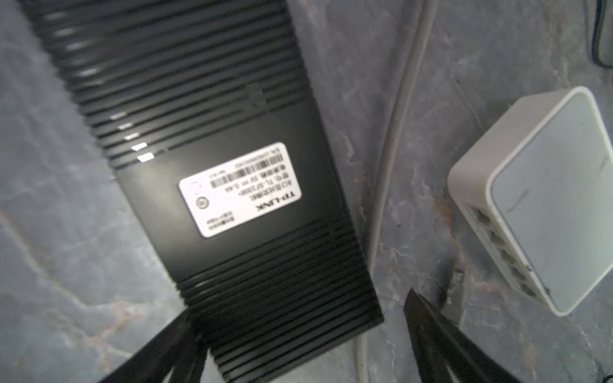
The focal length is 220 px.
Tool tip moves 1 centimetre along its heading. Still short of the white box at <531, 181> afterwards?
yes
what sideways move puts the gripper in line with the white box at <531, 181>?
0.106 metres right
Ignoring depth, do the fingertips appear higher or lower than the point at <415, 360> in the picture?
higher
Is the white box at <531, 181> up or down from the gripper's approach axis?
up
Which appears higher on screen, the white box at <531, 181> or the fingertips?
the white box at <531, 181>
